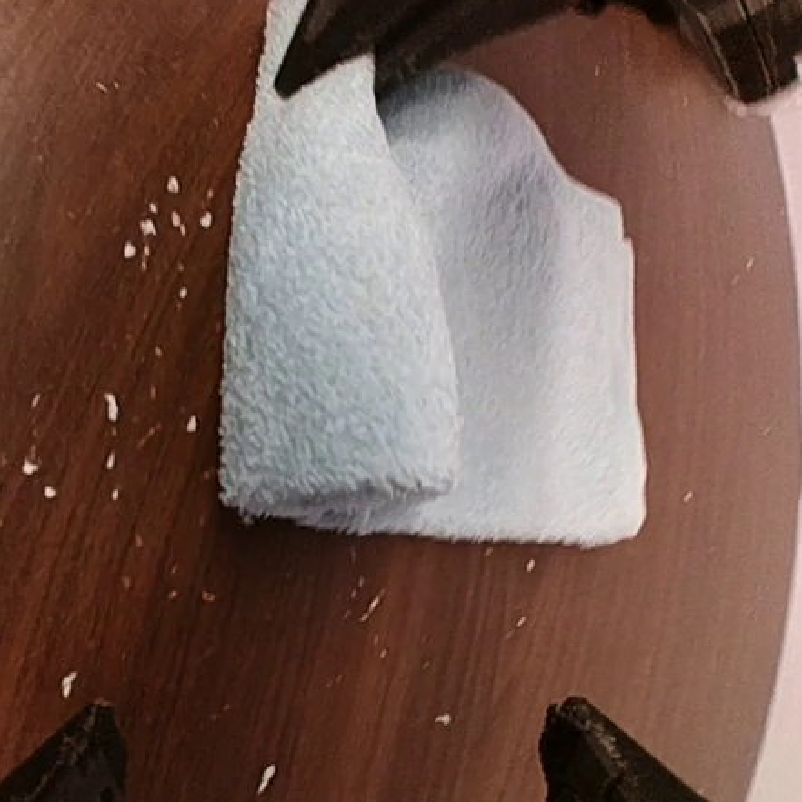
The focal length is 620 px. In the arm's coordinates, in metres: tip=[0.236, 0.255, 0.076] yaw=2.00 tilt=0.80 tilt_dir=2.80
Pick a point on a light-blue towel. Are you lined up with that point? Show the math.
Light-blue towel: pixel (430, 308)
Going straight down, the gripper lands at: (184, 655)
Error right in the image: about 0.037 m
Error up in the image: about 0.081 m
Image right, in the arm's axes = (cos(yaw), sin(yaw)) = (cos(2.00), sin(2.00)) = (-0.416, 0.909)
Image up, in the arm's axes = (-sin(yaw), cos(yaw)) = (-0.909, -0.416)
Move = error right * image right + error up * image up = 0.037 * (-0.416, 0.909) + 0.081 * (-0.909, -0.416) = (-0.089, 0.000) m
Goal = tip + move = (0.236, 0.255) + (-0.089, 0.000) = (0.147, 0.255) m
Distance to move = sqrt((-0.089)^2 + 0.000^2) = 0.089 m
Lined up (within 0.02 m)? 0.089 >= 0.02, so no
